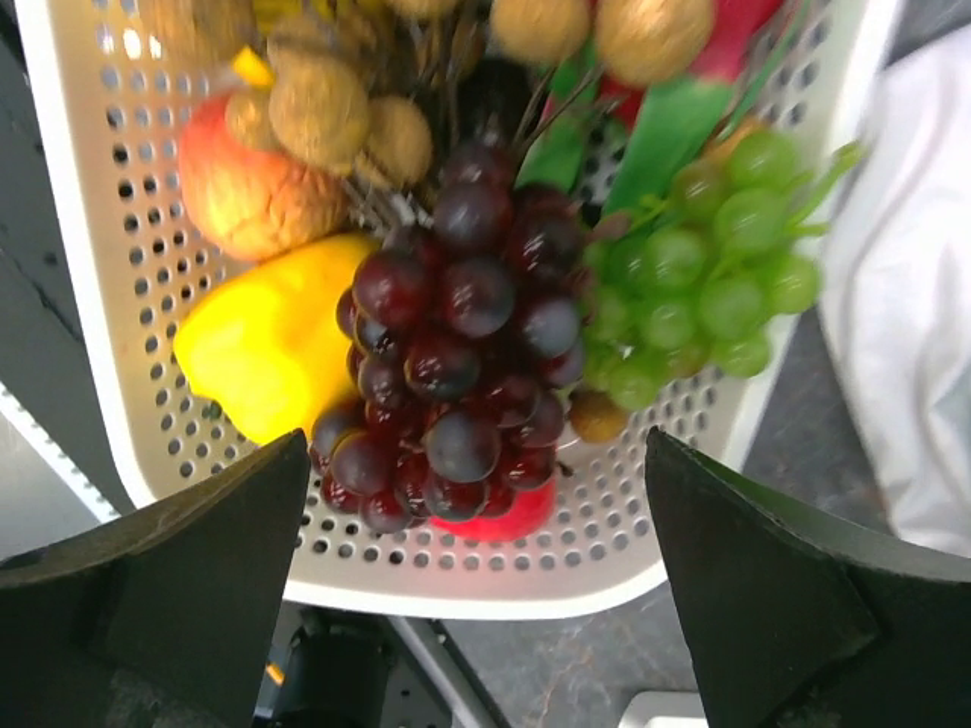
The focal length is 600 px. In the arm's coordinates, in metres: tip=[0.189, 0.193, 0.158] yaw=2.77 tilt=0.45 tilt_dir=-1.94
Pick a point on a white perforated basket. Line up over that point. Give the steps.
White perforated basket: at (113, 102)
Going straight down, the gripper lands at: (475, 429)
Error right in the image: about -0.116 m
Error up in the image: about 0.080 m
Image right, in the arm's axes = (cos(yaw), sin(yaw)) = (cos(2.77), sin(2.77)) = (-0.932, 0.363)
Image up, in the arm's axes = (-sin(yaw), cos(yaw)) = (-0.363, -0.932)
Move = error right * image right + error up * image up = -0.116 * (-0.932, 0.363) + 0.080 * (-0.363, -0.932) = (0.079, -0.117) m
New position = tip + move = (0.189, 0.193) + (0.079, -0.117) = (0.268, 0.076) m
Length of the move = sqrt(0.079^2 + (-0.117)^2) = 0.141 m
Lined up already (within 0.02 m)? 0.141 >= 0.02, so no
